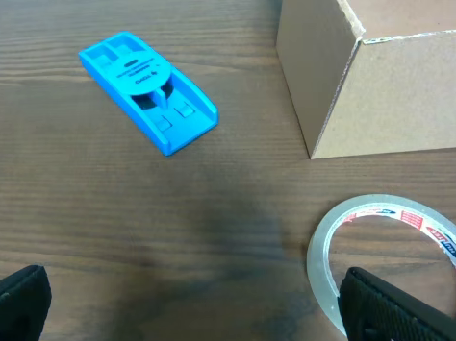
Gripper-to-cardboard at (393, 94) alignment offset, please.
Needs 11.5 centimetres to the right and 3.5 centimetres up to point at the cardboard at (393, 94).
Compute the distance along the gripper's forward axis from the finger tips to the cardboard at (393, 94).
Close to 10.7 centimetres.
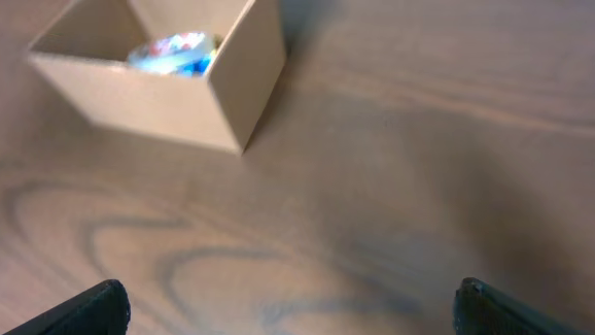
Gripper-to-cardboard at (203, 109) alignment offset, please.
Needs 7.3 centimetres to the left and 1.1 centimetres up to point at the cardboard.
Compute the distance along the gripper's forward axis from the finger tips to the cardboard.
Close to 21.1 centimetres.
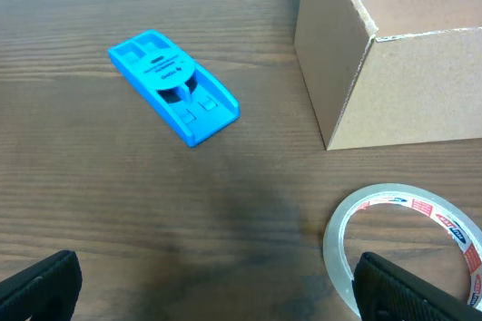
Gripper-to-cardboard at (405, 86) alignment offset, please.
Needs 11.4 centimetres to the right and 3.7 centimetres up to point at the cardboard at (405, 86).
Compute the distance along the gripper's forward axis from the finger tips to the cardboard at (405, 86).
Close to 10.5 centimetres.
